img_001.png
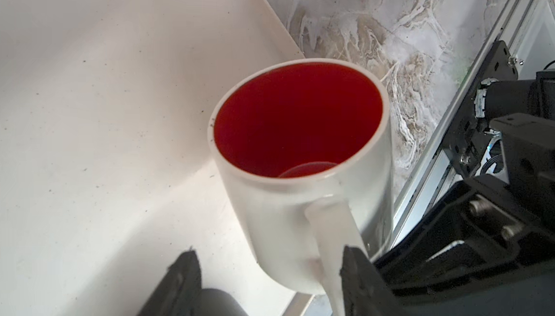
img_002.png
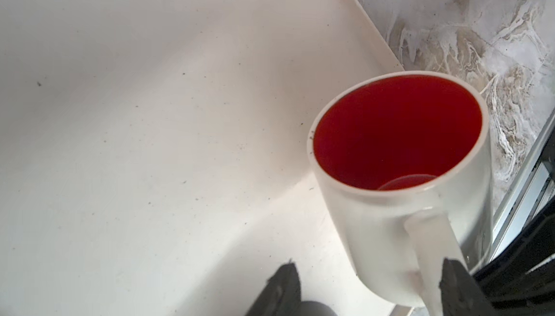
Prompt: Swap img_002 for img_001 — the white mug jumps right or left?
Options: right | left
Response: left

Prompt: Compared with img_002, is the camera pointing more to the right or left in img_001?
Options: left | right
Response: right

